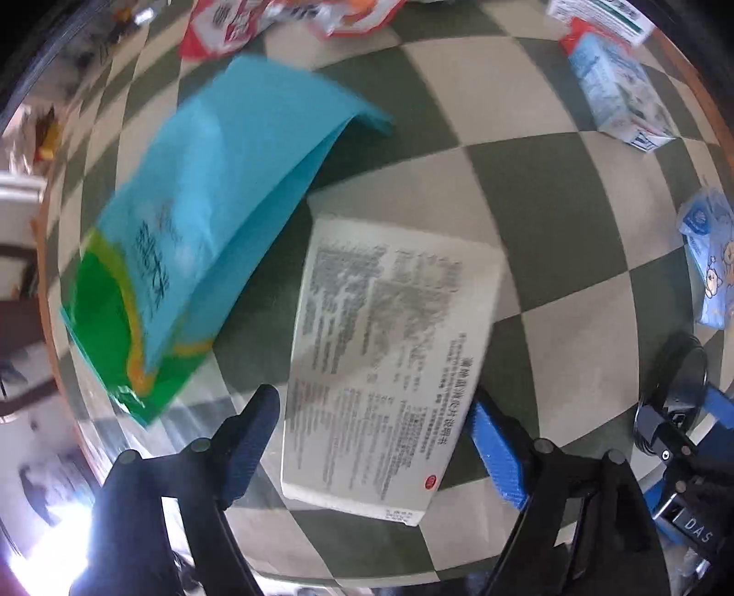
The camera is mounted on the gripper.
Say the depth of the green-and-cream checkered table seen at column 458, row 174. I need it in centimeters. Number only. 10.6
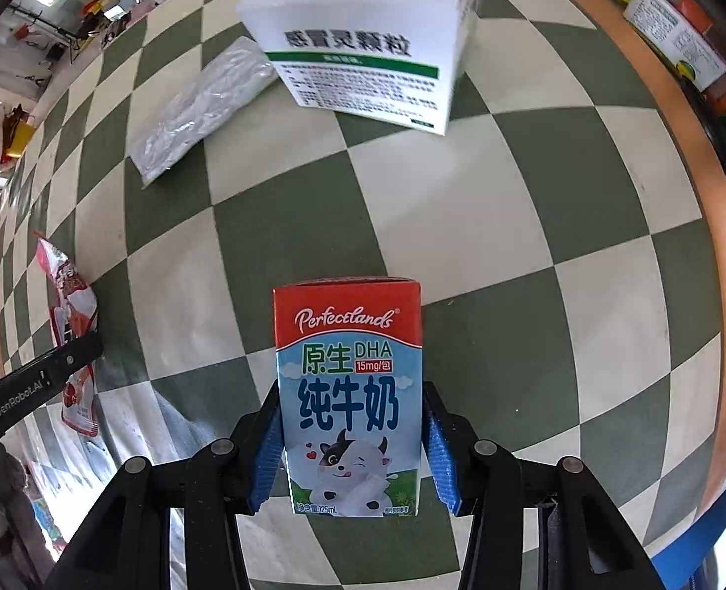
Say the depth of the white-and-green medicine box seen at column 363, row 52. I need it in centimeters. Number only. 8.0
